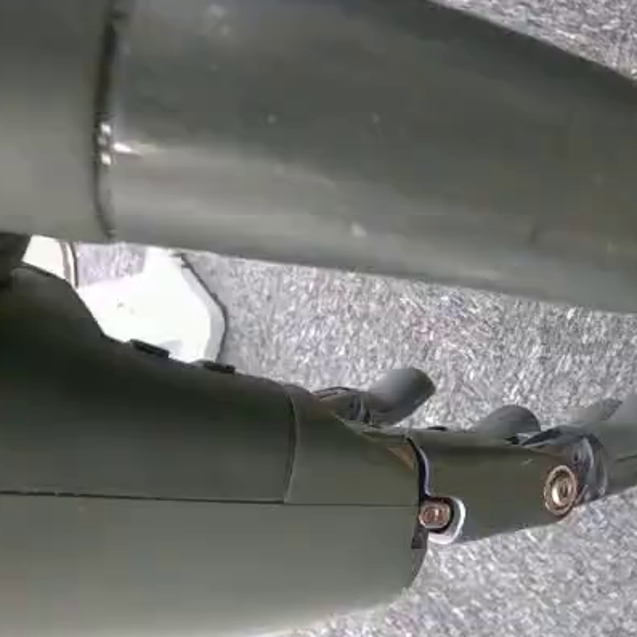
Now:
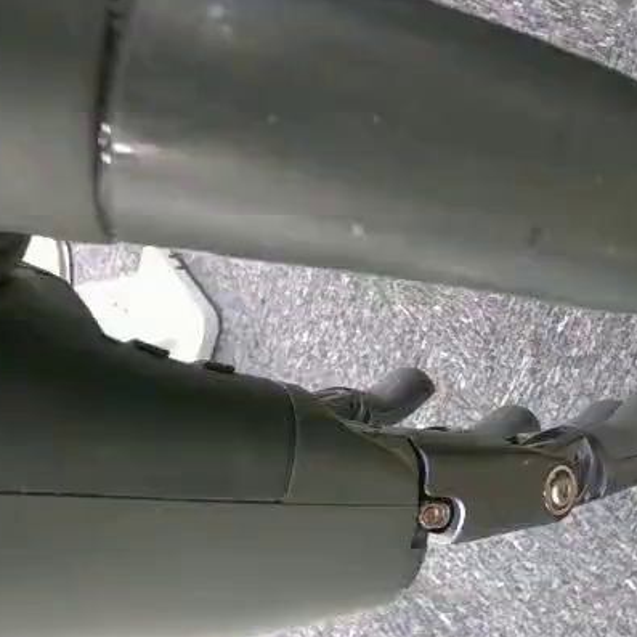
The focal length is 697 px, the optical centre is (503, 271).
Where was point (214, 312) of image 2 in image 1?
[219, 310]
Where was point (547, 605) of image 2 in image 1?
[562, 596]
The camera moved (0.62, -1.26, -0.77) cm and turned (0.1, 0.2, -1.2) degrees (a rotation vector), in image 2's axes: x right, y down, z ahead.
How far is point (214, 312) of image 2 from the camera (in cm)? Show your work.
In image 1: (219, 310)
Lens distortion: small
Without the rotation = (219, 310) rotated by (-0.1, -0.2, 1.2) degrees = (215, 305)
Disparity in y = 305 - 312 = -7 px, too small to triangulate
Depth ~ 128.6 cm
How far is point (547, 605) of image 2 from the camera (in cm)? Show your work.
In image 1: (562, 596)
Lens distortion: small
Without the rotation = (562, 596) rotated by (-0.1, -0.2, 1.2) degrees = (553, 599)
Disparity in x = 553 - 547 = 6 px, too small to triangulate
Depth ~ 86.6 cm
